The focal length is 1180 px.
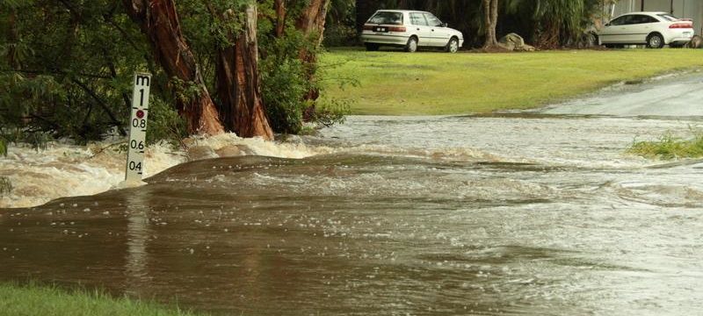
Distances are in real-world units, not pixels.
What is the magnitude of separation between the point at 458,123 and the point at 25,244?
1468 centimetres

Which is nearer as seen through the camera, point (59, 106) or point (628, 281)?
point (628, 281)

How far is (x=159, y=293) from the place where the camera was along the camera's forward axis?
25.1ft

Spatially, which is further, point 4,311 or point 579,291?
point 579,291

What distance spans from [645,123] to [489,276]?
1604 cm

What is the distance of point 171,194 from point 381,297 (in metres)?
5.46

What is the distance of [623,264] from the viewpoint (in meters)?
8.91

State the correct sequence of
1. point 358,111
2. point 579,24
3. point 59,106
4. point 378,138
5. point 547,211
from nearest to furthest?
1. point 547,211
2. point 59,106
3. point 378,138
4. point 358,111
5. point 579,24

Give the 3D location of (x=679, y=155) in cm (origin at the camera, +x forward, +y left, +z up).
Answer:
(1734, -482, 3)

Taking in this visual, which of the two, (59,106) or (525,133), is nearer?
(59,106)

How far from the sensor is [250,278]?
27.0 ft

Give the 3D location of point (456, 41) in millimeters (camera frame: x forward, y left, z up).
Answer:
(44625, -3968, 4400)

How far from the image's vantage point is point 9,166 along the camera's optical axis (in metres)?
14.2

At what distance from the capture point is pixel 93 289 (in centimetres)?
771

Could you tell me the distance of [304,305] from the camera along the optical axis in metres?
7.44

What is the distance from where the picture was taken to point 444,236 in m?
10.0

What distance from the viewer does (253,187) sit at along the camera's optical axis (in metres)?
13.3

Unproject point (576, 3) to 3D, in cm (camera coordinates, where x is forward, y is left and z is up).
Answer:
(4606, -879, 605)

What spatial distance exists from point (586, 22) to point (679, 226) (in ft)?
130

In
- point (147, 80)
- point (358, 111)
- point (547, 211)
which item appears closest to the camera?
point (547, 211)

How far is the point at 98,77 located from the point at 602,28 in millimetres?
37125

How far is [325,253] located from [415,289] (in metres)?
1.51

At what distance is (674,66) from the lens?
38281 millimetres
